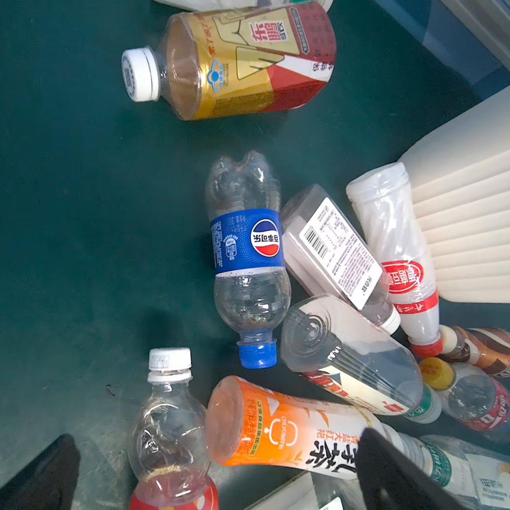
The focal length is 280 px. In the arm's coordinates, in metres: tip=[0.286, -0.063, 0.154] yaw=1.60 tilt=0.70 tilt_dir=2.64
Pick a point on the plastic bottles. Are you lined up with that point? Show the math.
Plastic bottles: pixel (247, 247)
Spot straight below the gripper: (147, 379)
Error right in the image ≈ 0.069 m
Error up in the image ≈ 0.086 m
Image right, in the arm's axes = (cos(yaw), sin(yaw)) = (cos(1.60), sin(1.60)) = (-0.029, 1.000)
Image up, in the arm's axes = (-sin(yaw), cos(yaw)) = (-1.000, -0.029)
Move = error right × image right + error up × image up = 0.069 × (-0.029, 1.000) + 0.086 × (-1.000, -0.029) = (-0.088, 0.067) m
New position = tip + move = (0.286, -0.063) + (-0.088, 0.067) = (0.198, 0.004) m
Length of the move = √((-0.088)² + 0.067²) = 0.111 m
Lined up (within 0.02 m)? 0.111 ≥ 0.02, so no
